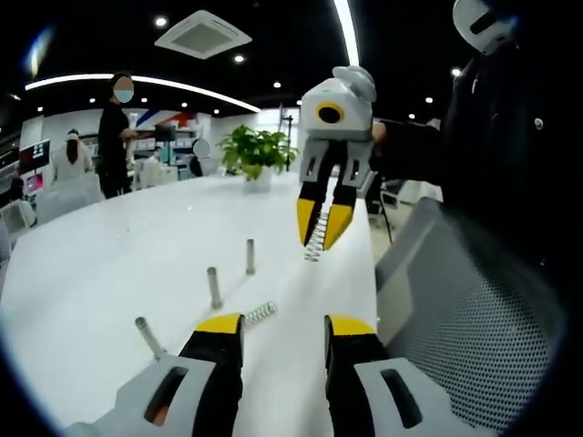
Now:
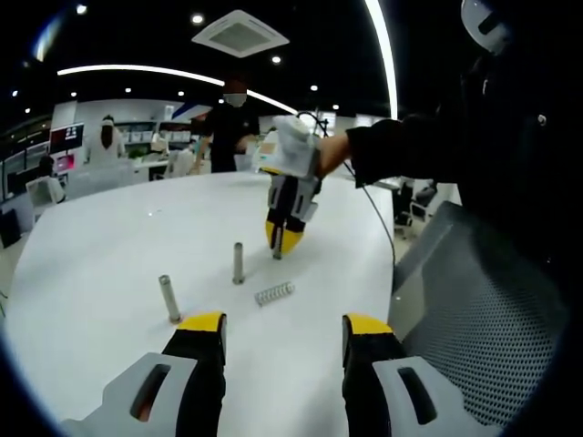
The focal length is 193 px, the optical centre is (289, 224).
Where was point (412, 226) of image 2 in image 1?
[384, 215]
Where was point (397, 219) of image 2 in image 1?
[368, 209]
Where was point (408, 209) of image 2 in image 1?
[379, 198]
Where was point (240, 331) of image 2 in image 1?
hidden
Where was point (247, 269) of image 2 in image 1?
[224, 290]
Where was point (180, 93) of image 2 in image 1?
[144, 99]
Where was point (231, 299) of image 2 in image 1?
hidden
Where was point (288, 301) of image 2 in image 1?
[272, 322]
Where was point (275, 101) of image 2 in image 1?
[239, 101]
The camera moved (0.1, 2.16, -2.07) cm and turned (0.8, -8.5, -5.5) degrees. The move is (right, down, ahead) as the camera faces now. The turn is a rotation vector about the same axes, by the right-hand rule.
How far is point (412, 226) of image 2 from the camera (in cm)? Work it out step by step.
Match in image 1: (384, 215)
Lens distortion: too large to triangulate
Depth by eye ≈ 332.4 cm
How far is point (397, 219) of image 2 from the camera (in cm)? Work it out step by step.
Match in image 1: (368, 209)
Lens distortion: too large to triangulate
Depth by eye ≈ 315.4 cm
